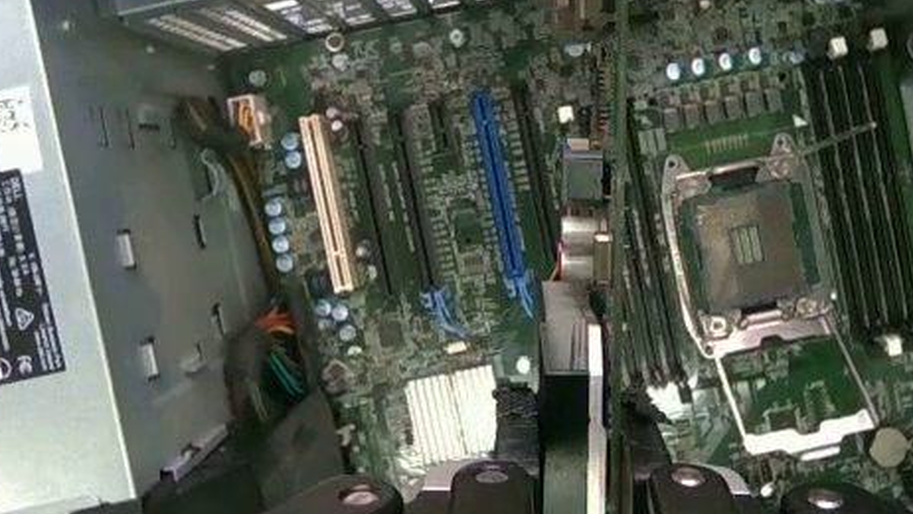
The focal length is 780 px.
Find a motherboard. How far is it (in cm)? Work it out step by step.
Location: (722, 125)
Edges: (319, 345), (911, 181)
Apparent size = √((911 - 319)² + (345 - 181)²) = 614 px
Physical size ≈ 30.5 cm
Depth = focal length · physical size / apparent size = 780 · 30.5 / 614 = 38.7 cm
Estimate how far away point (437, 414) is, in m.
0.380
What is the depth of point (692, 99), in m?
0.385
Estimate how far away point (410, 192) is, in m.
0.381
